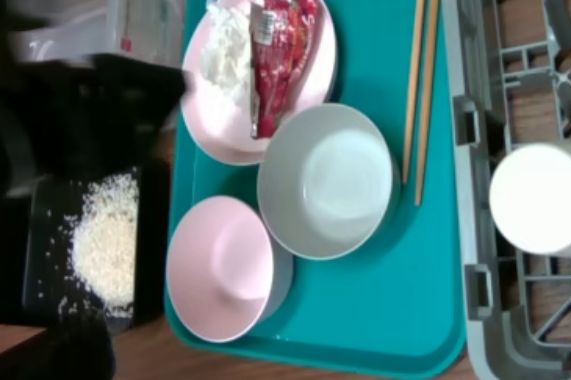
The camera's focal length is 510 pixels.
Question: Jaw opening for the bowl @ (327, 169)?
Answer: 11.5 cm

